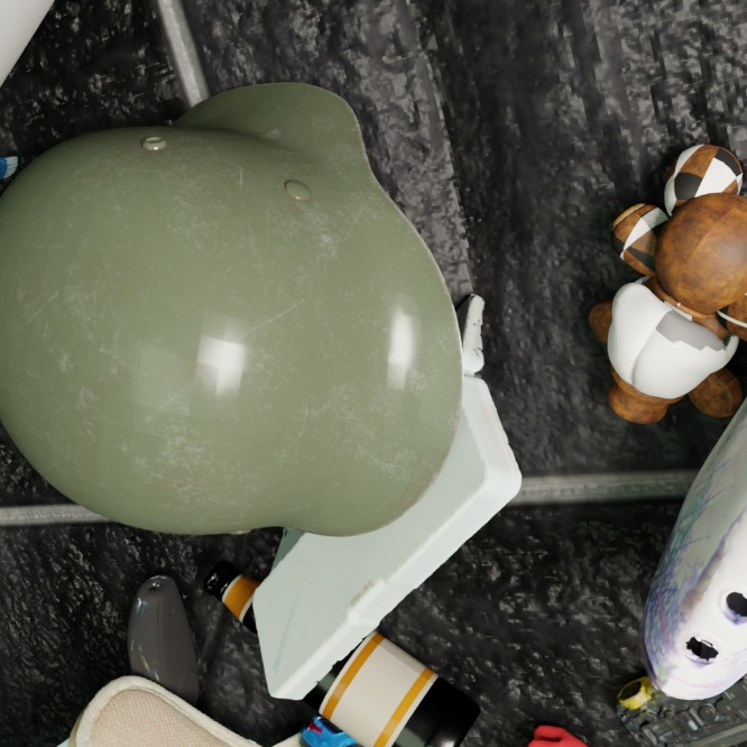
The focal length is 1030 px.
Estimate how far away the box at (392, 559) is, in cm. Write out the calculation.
Opposite edges: (481, 298), (273, 696)
Actual size ≈ 22.6 cm
Apparent size = √((481 − 273)² + (696 − 298)²) = 449 px
Distance from the camera = focal length × actual size / apparent size = 1030 × 22.6 / 449 = 51.8 cm
